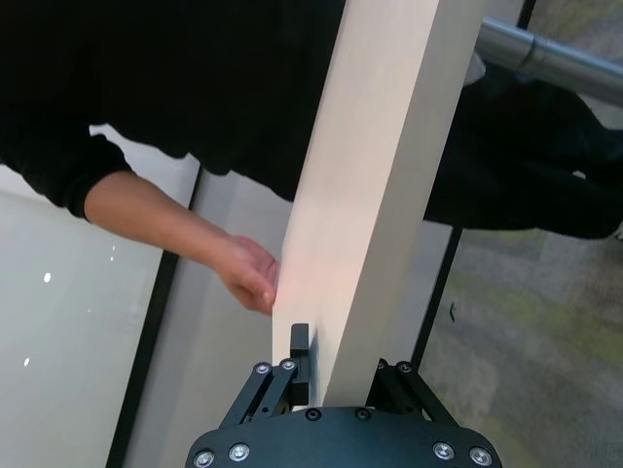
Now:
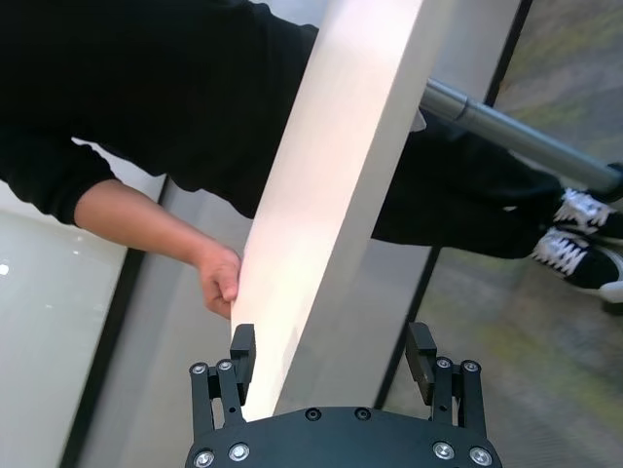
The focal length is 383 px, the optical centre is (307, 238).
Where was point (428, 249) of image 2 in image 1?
[450, 229]
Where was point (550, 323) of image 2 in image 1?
[571, 286]
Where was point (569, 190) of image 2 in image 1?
hidden
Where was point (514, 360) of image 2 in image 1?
[538, 325]
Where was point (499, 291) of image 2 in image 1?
[521, 261]
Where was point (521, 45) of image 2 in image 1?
[532, 25]
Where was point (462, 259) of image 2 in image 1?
[484, 236]
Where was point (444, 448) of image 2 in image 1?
on the gripper
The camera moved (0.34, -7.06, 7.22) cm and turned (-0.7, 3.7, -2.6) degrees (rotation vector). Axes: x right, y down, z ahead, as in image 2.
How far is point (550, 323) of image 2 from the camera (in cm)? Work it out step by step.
In image 1: (571, 286)
Lens distortion: small
With the camera's turn undone = (571, 286) rotated by (0.7, -3.7, 2.6) degrees = (533, 290)
Parallax in y = 290 − 323 = -33 px
Pixels from centre = 290 − 238 = 52 px
Depth = (focal length × move down − pixels from centre × move ahead) ÷ parallax = (383 × (-7.06) − 52 × 7.22) ÷ (-33) = (-2703.98 − 375.44) ÷ (-33) = -3079.42 ÷ (-33) = 93.3 cm
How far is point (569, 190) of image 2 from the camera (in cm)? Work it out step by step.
In image 1: hidden, so can't triangulate
Depth by eye ≈ 88.4 cm
